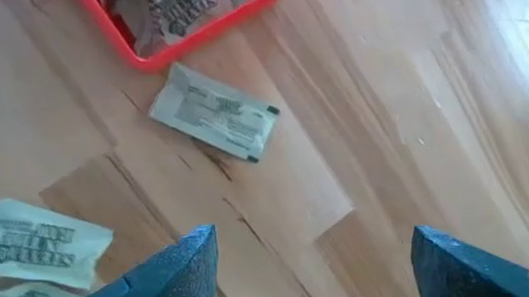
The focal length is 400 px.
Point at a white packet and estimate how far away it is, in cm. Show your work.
Location: (22, 242)
Endpoints: (23, 278), (33, 206)
Apparent span = √((33 - 23)² + (278 - 206)²) = 73 px
Physical span ≈ 3.3 cm
Depth = focal length × physical span / apparent span = 400 × 3.3 / 73 = 18.1 cm
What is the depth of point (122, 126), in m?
0.202
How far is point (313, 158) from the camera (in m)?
0.232
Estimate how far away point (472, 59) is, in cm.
27.0
